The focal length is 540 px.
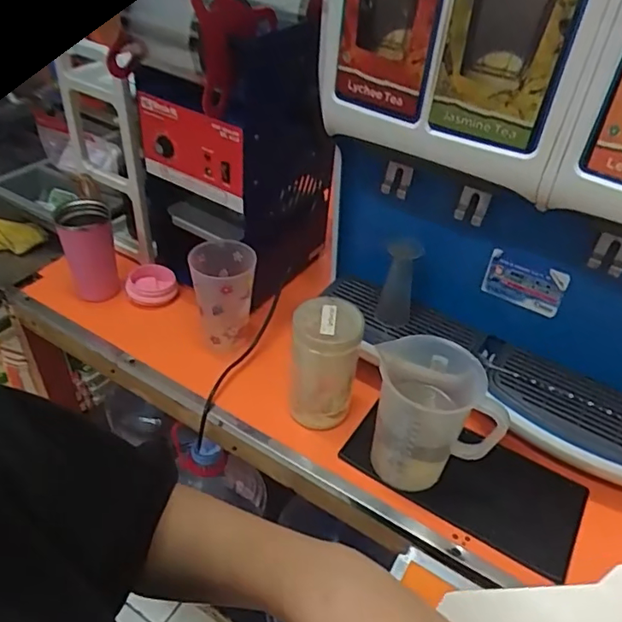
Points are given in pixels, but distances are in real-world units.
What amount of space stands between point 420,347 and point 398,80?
0.995 feet

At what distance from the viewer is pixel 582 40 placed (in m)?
0.464

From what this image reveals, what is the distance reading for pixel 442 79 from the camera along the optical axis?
533mm

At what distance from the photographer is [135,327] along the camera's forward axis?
0.877 meters

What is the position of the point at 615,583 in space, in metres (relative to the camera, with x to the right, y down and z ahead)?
(0.147, 0.131, 0.261)

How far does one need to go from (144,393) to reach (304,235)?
0.389 metres

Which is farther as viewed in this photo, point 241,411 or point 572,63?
point 241,411

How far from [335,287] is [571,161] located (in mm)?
423

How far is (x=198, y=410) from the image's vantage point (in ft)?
2.578

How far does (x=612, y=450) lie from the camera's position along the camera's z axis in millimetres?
667

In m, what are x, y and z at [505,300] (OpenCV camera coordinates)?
(0.268, -0.015, 0.747)

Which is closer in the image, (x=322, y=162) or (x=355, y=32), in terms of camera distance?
(x=355, y=32)

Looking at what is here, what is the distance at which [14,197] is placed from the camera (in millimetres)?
1028

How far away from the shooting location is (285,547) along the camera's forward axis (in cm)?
28.8

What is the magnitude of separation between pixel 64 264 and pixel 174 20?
0.492 metres

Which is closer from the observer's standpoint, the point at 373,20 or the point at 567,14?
the point at 567,14

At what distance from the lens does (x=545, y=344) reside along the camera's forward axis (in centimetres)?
77.3

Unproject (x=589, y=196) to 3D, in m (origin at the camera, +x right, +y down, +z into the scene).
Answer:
(0.269, -0.111, 0.523)

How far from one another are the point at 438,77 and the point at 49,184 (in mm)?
889

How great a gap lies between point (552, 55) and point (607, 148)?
96 millimetres

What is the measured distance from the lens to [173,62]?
0.655 metres

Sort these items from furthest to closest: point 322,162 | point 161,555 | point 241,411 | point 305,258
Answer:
1. point 305,258
2. point 322,162
3. point 241,411
4. point 161,555

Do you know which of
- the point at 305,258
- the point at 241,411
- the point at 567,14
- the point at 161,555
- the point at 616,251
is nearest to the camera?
the point at 161,555
